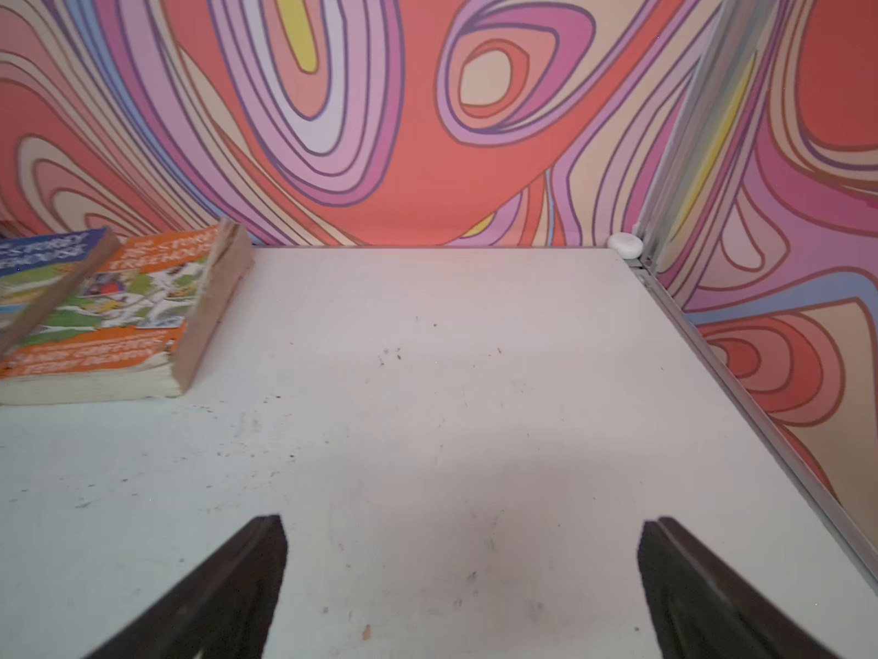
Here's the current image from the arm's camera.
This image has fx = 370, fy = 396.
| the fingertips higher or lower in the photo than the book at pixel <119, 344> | lower |
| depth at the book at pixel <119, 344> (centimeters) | 29 |
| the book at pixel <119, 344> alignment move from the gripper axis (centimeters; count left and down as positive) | 28, 5 |
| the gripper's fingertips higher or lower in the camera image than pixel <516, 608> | higher |
